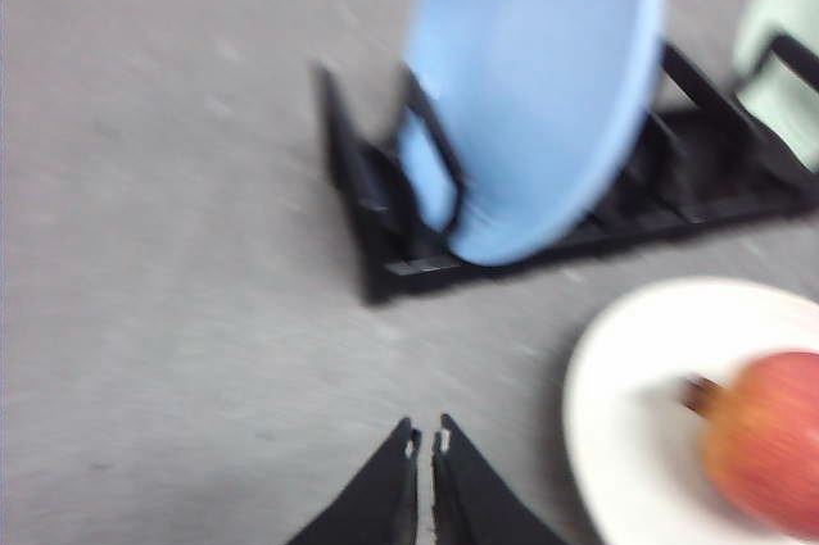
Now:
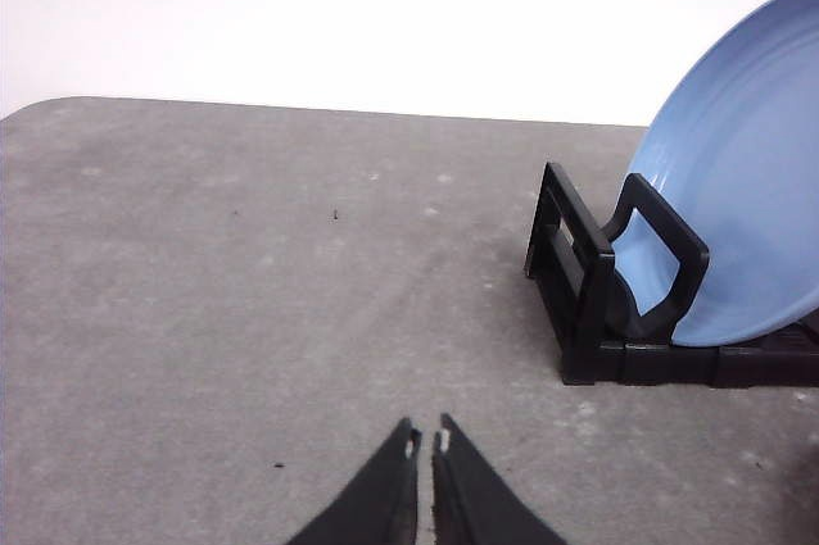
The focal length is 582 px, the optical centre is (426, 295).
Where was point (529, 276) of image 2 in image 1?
[334, 185]
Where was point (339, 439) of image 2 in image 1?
[157, 425]
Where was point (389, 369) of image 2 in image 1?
[198, 333]
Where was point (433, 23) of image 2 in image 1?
out of view
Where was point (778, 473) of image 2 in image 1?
[547, 362]
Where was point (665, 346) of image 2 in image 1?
[449, 264]
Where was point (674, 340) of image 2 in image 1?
[459, 256]
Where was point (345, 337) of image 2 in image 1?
[146, 303]
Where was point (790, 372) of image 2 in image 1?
[560, 259]
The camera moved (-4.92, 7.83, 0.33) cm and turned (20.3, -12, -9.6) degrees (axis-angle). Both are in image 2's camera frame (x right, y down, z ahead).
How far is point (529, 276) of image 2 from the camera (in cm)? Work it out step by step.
In image 1: (334, 185)
Lens distortion: small
Corrected for the turn = (334, 185) rotated by (-20.3, 12, 9.6) degrees = (460, 390)
Shift in y = 390 − 276 = 114 px
Pixels from centre = 390 − 295 = 95 px
Depth = (focal length × move down − pixels from centre × move ahead) ÷ shift = (582 × 7.83 − 95 × 0.33) ÷ 114 = (4557.06 − 31.35) ÷ 114 = 4525.71 ÷ 114 = 39.7 cm
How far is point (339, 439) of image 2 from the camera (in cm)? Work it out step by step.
In image 1: (157, 425)
Lens distortion: small
Corrected for the turn = (157, 425) rotated by (-20.3, 12, 9.6) degrees = (232, 606)
Shift in y = 606 − 439 = 167 px
Pixels from centre = 606 − 295 = 311 px
Depth = (focal length × move down − pixels from centre × move ahead) ÷ shift = (582 × 7.83 − 311 × 0.33) ÷ 167 = (4557.06 − 102.63) ÷ 167 = 4454.43 ÷ 167 = 26.7 cm
